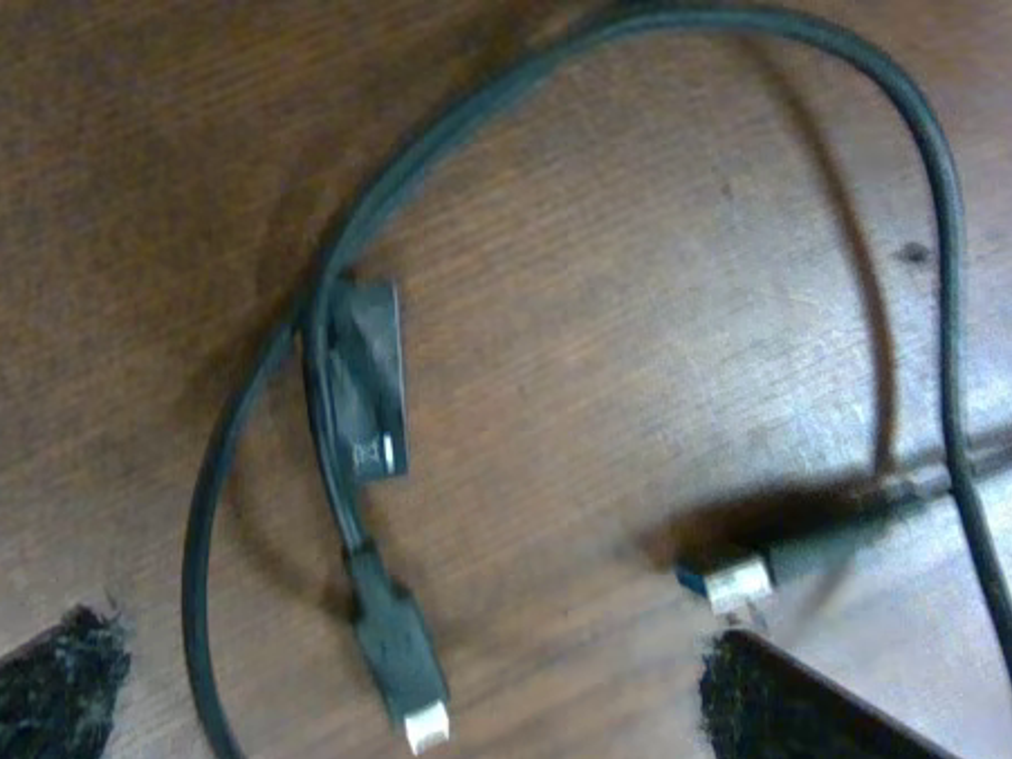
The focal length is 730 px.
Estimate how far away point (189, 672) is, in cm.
13.0
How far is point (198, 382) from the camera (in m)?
0.119
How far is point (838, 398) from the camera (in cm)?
14.2
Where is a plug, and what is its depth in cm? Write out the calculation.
Pixel: (391, 632)
Edge pixels: (367, 661), (429, 635)
Span in the image = sqrt((429 - 367)^2 + (661 - 635)^2) = 67 px
Real span: about 1.2 cm
Distance = focal length * real span / span in the image = 730 * 1.2 / 67 = 13.1 cm
